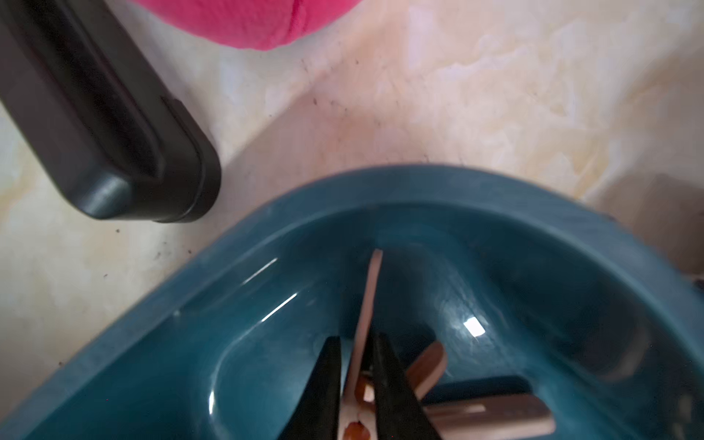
What depth does the camera see the pale pink clothespin seen at (367,296) at? Give it in millimeters. No need to be exact. Reply in plain English.
Answer:
The camera's distance to the pale pink clothespin seen at (367,296) comes out to 93 mm.
Find the distance between the spot at pixel (557,61) and the camera. Give it in millimeters. No need to be exact. Reply in plain English.
Answer:
The camera is separated from the spot at pixel (557,61) by 94 mm.
What's the range from the camera to the spot at pixel (423,391)? Give it in millimeters. No need to be exact. Reply in plain English.
Answer:
In camera coordinates, the spot at pixel (423,391) has a depth of 91 mm.
What's the distance from my viewpoint to the spot at pixel (517,373)? Give it in millimeters. No need to be exact. Reply in plain English.
Answer:
The spot at pixel (517,373) appears at a camera distance of 96 mm.
Next, the distance between the spot at pixel (442,283) and the pale pink clothespin seen at (367,296). Give it in millimeters. No need to be exact. Reply in plain English.
Answer:
The actual distance between the spot at pixel (442,283) and the pale pink clothespin seen at (367,296) is close to 31 mm.
In this picture, how far from the camera is the spot at pixel (170,286)? Give it in millimeters. No need to be exact. Reply in plain English.
Answer:
In camera coordinates, the spot at pixel (170,286) has a depth of 45 mm.
The spot at pixel (170,286) from the spot at pixel (423,391), distance? Give it in millimeters. No need to be exact. Reply in plain English.
Answer:
In the real scene, the spot at pixel (170,286) and the spot at pixel (423,391) are separated by 89 mm, point to point.
